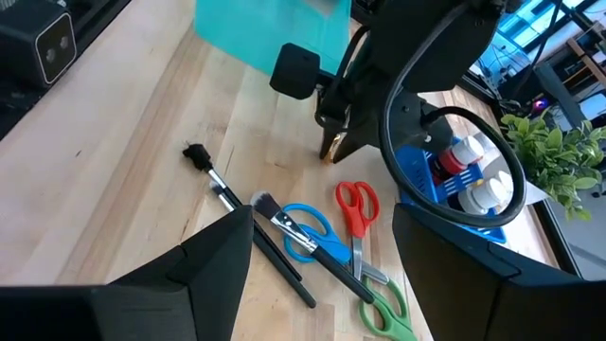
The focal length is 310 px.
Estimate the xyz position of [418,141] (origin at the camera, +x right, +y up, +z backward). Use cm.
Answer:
(9.6, 2.3, -25.7)

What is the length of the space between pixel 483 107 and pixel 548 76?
3295mm

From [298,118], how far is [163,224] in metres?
0.20

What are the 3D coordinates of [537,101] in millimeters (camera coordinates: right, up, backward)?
(2358, 676, -3081)

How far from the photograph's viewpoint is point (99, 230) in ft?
0.70

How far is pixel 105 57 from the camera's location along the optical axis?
0.28 m

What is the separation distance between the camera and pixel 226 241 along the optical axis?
78 mm

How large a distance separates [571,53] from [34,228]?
4.36 m

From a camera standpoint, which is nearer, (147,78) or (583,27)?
(147,78)

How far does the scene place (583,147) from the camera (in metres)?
0.42

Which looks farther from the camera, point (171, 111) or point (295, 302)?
point (171, 111)

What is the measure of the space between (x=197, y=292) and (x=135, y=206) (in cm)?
19.9

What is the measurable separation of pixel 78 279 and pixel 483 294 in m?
0.22

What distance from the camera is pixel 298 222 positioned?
0.977 ft

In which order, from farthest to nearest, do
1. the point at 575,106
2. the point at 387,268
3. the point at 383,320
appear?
the point at 575,106 → the point at 387,268 → the point at 383,320

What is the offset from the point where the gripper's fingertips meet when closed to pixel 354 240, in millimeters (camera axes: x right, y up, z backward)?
(42, -52, -201)

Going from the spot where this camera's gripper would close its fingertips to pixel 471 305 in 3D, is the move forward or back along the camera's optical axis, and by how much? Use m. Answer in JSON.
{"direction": "back", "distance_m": 0.036}

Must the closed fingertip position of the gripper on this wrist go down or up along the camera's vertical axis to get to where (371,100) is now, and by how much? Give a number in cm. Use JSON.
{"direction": "up", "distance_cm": 7.6}

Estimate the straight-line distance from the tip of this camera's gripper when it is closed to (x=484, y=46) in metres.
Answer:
0.14

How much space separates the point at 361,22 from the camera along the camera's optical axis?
62.2 cm

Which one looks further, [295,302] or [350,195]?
[350,195]

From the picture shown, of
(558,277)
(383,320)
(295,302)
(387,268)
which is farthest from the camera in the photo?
(387,268)

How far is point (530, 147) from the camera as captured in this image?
44.7 centimetres

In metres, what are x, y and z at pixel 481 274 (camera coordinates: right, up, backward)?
(0.040, -0.023, -0.069)

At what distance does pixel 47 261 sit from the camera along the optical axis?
0.19 metres

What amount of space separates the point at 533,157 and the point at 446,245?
1.549 feet

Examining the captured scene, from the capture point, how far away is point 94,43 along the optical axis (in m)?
0.29
